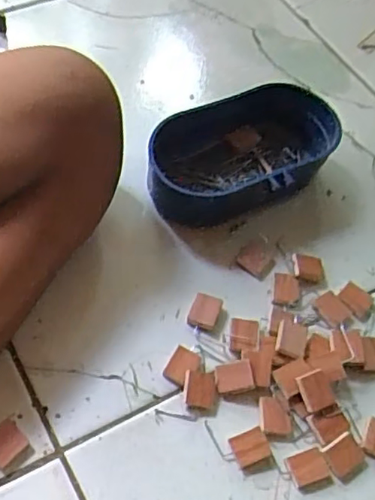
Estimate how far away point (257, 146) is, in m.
0.428
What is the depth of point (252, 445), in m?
0.364
